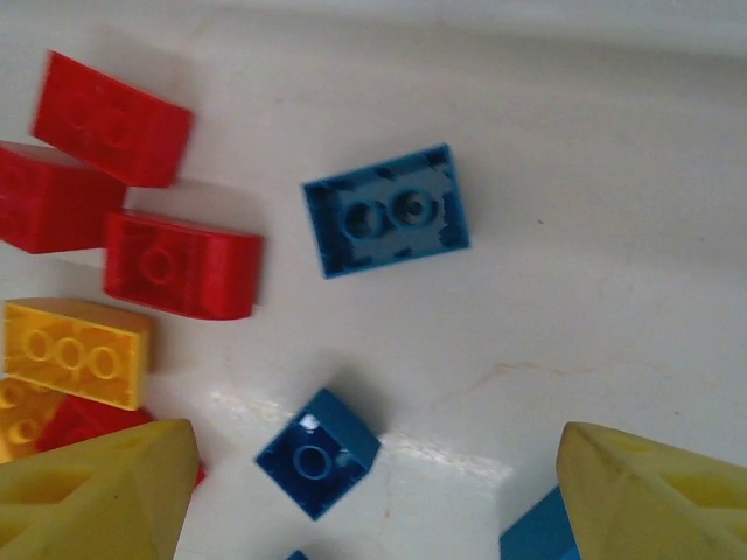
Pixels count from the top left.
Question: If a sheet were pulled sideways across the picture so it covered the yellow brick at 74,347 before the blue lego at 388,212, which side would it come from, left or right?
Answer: left

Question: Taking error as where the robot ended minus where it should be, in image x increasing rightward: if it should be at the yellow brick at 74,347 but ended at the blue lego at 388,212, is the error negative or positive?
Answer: positive

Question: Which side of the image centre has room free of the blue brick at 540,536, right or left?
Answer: left

